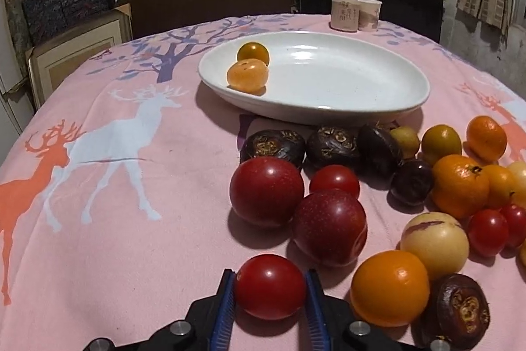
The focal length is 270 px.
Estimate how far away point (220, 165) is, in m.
0.197
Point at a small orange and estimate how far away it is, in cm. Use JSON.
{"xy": [391, 283], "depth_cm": 10.2}
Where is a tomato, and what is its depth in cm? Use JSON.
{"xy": [269, 285], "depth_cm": 10.2}
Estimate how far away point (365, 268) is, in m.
0.112
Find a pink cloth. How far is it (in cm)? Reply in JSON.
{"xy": [115, 269], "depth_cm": 13.6}
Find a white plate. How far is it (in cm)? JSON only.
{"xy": [325, 77], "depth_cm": 29.1}
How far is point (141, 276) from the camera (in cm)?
13.4
